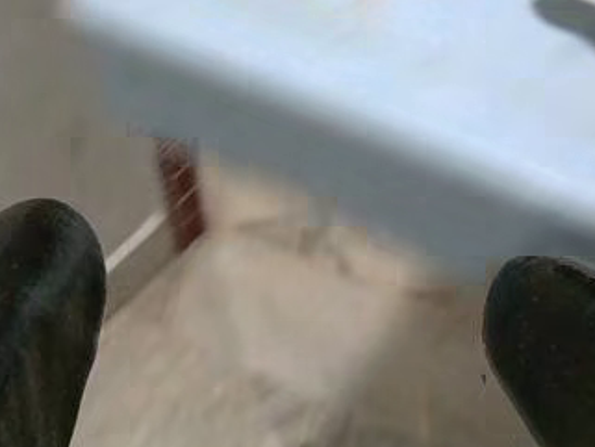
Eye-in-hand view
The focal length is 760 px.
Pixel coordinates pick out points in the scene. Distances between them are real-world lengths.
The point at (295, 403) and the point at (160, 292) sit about 25.0 centimeters from each other.
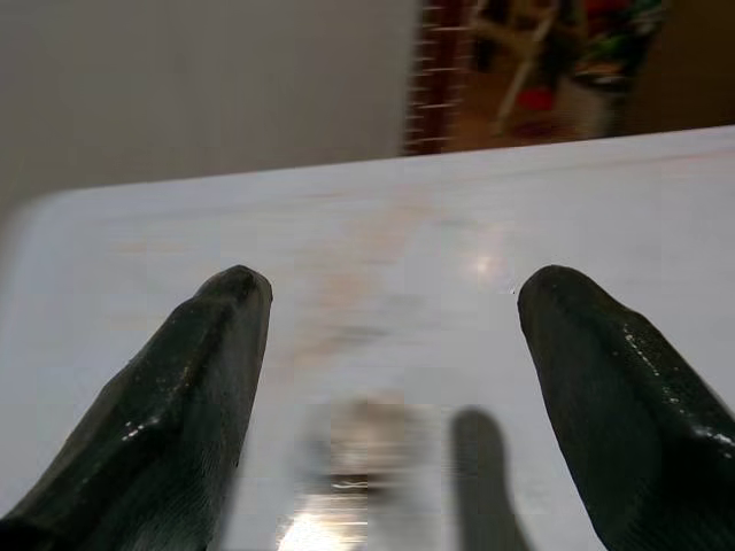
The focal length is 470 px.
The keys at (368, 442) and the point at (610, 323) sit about 8.0 centimeters from each other.
